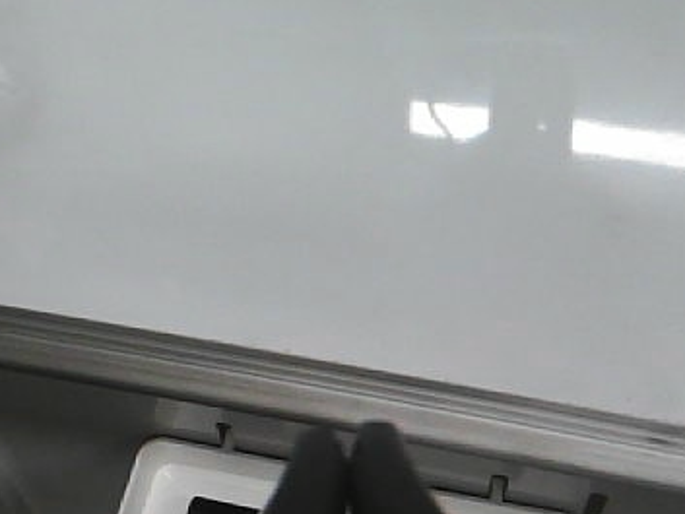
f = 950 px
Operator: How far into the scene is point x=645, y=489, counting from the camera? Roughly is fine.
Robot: Around 28cm
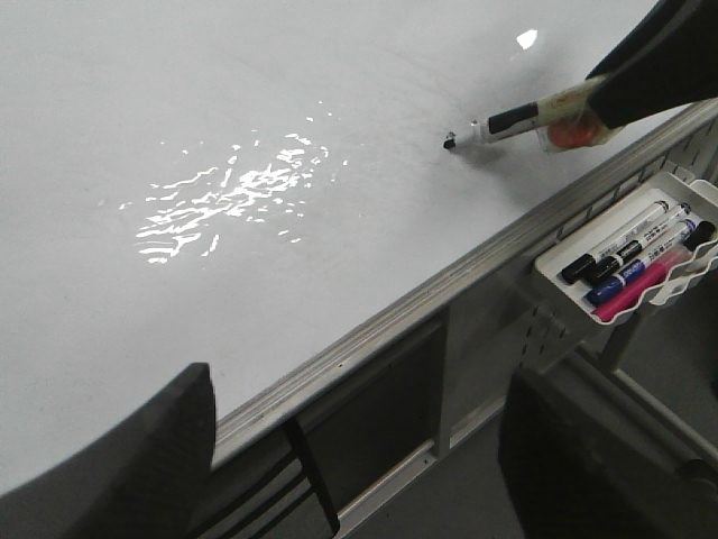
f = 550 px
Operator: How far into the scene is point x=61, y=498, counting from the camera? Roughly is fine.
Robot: Around 7cm
